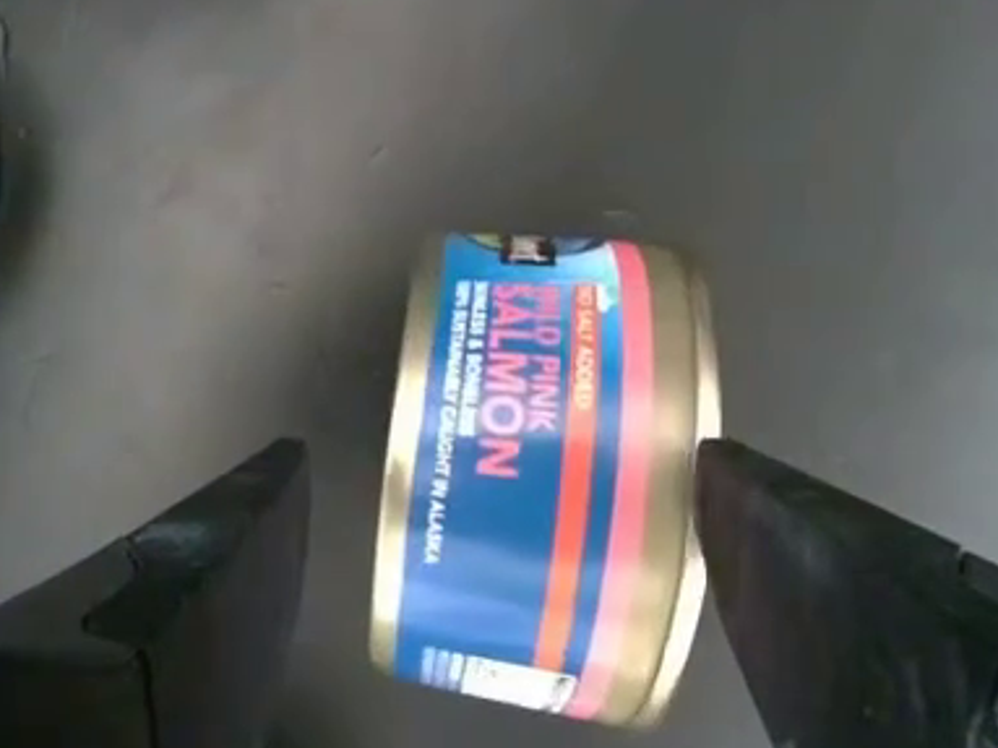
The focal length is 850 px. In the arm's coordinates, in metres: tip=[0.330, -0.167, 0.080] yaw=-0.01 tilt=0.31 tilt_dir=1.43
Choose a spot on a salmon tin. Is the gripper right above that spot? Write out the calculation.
Salmon tin: at (540, 574)
Going straight down, the gripper lands at: (472, 462)
Error right in the picture ≈ 0.009 m
Error up in the picture ≈ -0.016 m
Picture right, in the arm's axes = (cos(yaw), sin(yaw)) = (cos(-0.01), sin(-0.01)) = (1.000, -0.010)
Picture up, in the arm's axes = (-sin(yaw), cos(yaw)) = (0.010, 1.000)
Move = error right * picture right + error up * picture up = 0.009 * (1.000, -0.010) + (-0.016) * (0.010, 1.000) = (0.009, -0.016) m
Goal = tip + move = (0.330, -0.167) + (0.009, -0.016) = (0.339, -0.183) m
Length of the move = sqrt(0.009^2 + (-0.016)^2) = 0.018 m
Lined up (within 0.02 m)? 0.018 < 0.02, so yes
